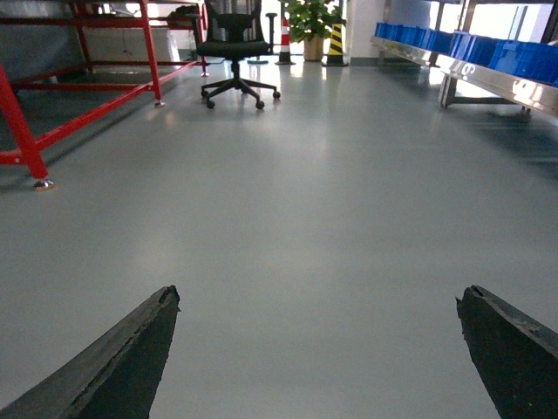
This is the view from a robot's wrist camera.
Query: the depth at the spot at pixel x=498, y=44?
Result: 179.8 cm
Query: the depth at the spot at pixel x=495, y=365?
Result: 8.4 cm
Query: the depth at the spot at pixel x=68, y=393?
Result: 6.4 cm
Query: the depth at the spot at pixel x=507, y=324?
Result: 7.8 cm
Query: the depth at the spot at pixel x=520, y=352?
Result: 7.5 cm
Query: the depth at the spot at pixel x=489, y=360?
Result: 8.6 cm
